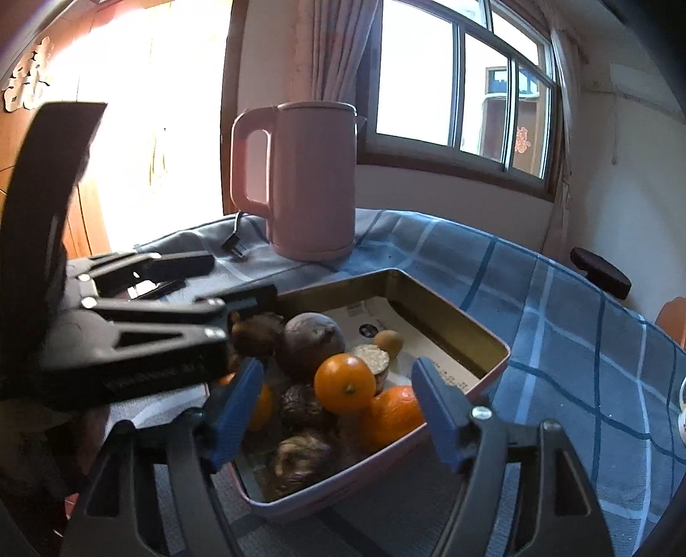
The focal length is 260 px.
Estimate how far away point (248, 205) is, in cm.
35.9
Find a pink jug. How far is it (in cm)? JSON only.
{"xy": [308, 211], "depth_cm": 34.9}
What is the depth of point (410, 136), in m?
1.140
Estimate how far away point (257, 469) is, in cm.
12.6
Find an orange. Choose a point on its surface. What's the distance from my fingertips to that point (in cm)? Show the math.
Where the fingertips would meet: at (337, 365), depth ≈ 12.9 cm
Orange: at (344, 381), depth ≈ 12.8 cm
Ahead = object depth - fingertip depth = 12.8 - 12.9 = -0.1 cm
Right of the fingertips ≈ 0.4 cm
Down from the fingertips ≈ 0.9 cm
Distance = √(ahead² + right² + down²) = √((-0.1)² + 0.4² + 0.9²) = 1.0 cm
